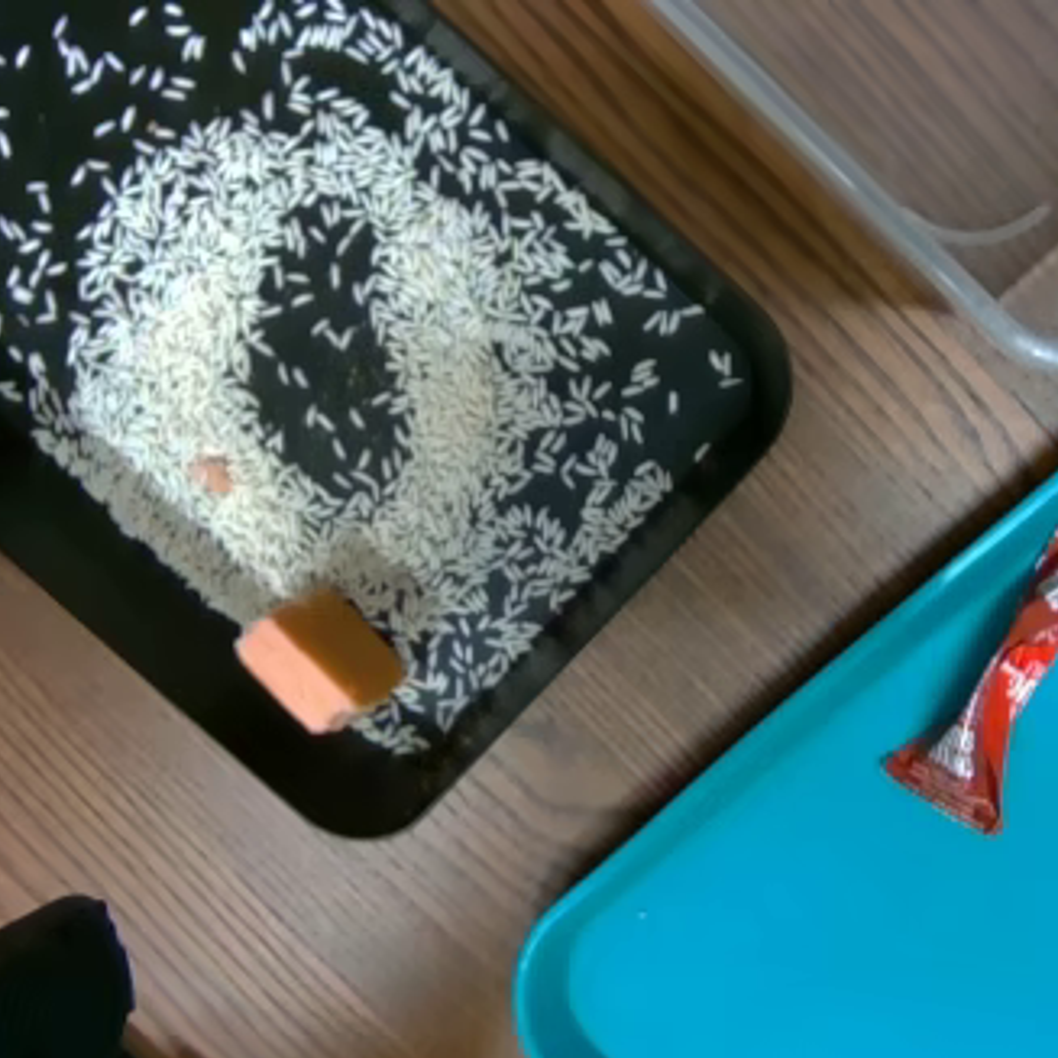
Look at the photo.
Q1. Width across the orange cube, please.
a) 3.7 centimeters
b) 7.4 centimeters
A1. a

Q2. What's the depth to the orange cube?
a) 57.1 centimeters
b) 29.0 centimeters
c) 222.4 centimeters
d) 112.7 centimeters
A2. b

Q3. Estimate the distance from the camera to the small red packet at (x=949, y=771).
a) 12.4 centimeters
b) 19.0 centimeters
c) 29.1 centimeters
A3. c

